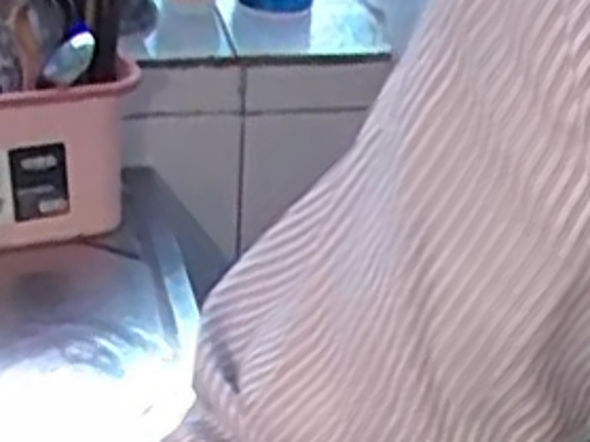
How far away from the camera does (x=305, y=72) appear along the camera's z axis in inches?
42.04

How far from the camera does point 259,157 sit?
1.08 metres

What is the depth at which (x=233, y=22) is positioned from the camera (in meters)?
1.10

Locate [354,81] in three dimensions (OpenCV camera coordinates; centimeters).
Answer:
(5.4, -12.6, 110.2)

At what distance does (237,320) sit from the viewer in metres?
0.40

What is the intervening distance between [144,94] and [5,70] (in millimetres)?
119

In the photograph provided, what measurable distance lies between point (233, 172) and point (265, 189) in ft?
0.12

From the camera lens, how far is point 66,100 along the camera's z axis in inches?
35.53

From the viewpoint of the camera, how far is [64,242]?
966 mm

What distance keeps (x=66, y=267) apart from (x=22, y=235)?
4.3cm

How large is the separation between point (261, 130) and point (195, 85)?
69 mm

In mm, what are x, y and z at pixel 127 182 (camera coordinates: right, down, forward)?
(-139, -31, 1012)

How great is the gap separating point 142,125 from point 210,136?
0.280ft

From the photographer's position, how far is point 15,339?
854 mm

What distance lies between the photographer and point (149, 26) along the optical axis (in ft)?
3.50

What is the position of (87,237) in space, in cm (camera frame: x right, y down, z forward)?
(-16.8, 1.4, 98.4)

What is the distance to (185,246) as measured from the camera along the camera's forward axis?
1.05 m
